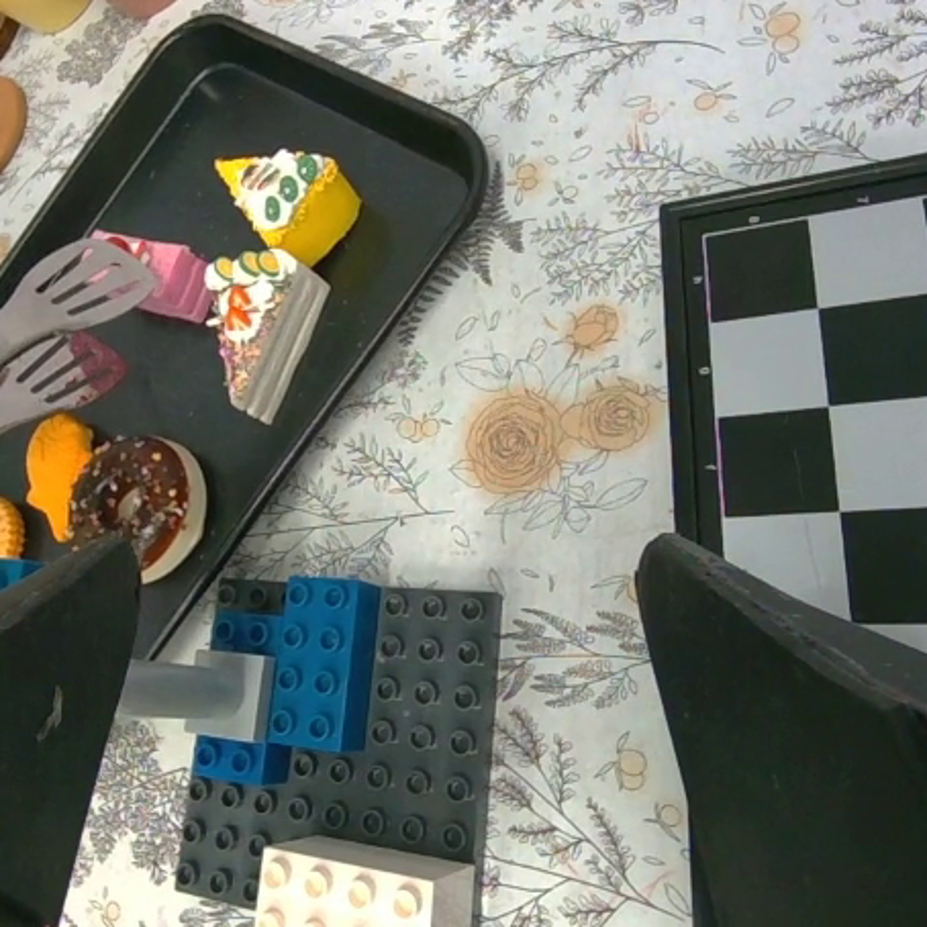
Should the operator aim the camera further right or left to frame the donut at pixel x=139, y=499 in the middle?
Left.

Measuring distance in pixels from the image's bottom edge, which of the donut at pixel x=139, y=499 or the sprinkled cake slice at pixel x=272, y=293 is closer?
The donut.

To approach the sprinkled cake slice at pixel x=272, y=293 from its side facing toward the gripper, should you come in from the left or right, in the camera's view?
Right.

Sideways bump of the sprinkled cake slice at pixel x=272, y=293 with the gripper: trailing edge is left or right, camera view?
Right.

